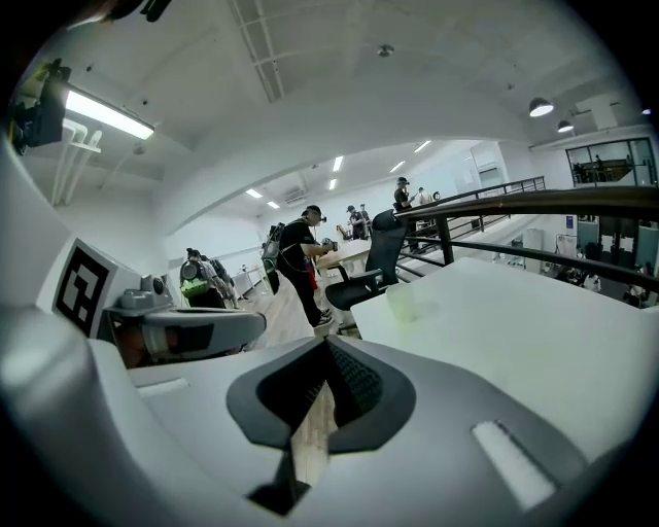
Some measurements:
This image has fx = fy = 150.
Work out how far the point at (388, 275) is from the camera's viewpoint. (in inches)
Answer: 48.8 in
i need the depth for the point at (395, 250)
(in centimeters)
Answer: 120.3 cm
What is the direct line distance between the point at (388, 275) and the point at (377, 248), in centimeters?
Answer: 33.4 cm
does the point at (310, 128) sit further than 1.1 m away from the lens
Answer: yes
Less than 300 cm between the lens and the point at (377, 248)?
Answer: yes
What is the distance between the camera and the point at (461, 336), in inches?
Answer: 11.0 in
